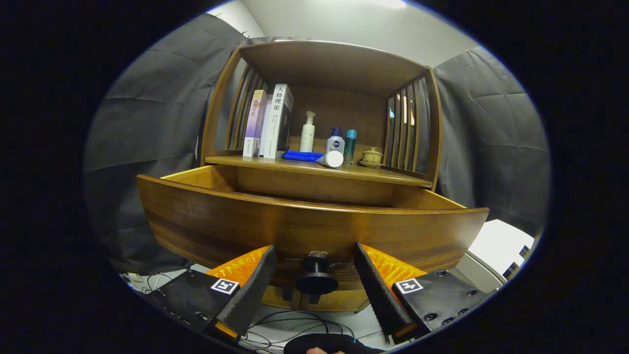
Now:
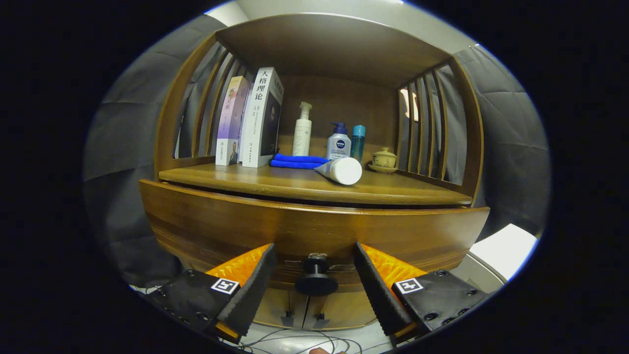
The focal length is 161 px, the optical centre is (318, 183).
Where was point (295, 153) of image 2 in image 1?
[301, 150]
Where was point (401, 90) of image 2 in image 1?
[390, 99]
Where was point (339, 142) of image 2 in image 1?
[335, 143]
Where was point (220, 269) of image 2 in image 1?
on the gripper
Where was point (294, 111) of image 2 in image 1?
[301, 117]
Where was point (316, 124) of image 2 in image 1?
[318, 128]
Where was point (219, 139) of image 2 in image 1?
[246, 137]
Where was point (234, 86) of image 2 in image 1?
[257, 98]
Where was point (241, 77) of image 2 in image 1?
[262, 91]
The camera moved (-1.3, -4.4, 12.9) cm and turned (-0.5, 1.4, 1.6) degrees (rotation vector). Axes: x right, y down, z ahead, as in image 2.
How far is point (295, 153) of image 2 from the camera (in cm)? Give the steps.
Match in image 1: (301, 150)
Lens distortion: small
With the camera's turn undone = (301, 150) rotated by (0.5, -1.4, -1.6) degrees = (296, 149)
Parallax in y = 149 - 153 = -4 px, too small to triangulate
Estimated depth ≈ 40.9 cm
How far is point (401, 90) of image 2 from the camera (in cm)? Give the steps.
Match in image 1: (390, 99)
Lens distortion: too large to triangulate
Estimated depth ≈ 42.7 cm
